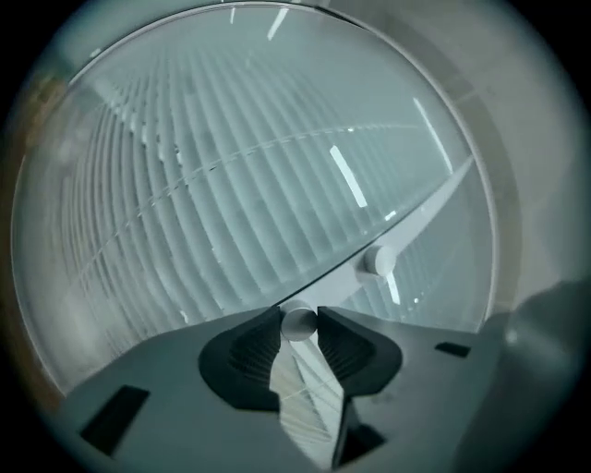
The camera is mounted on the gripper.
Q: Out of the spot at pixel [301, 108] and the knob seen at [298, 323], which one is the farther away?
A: The spot at pixel [301, 108].
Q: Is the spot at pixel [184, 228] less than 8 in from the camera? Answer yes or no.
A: Yes.
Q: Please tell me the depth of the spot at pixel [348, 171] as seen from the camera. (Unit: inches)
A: Approx. 6.9 in.
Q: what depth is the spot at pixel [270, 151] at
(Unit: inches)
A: Approx. 5.9 in.
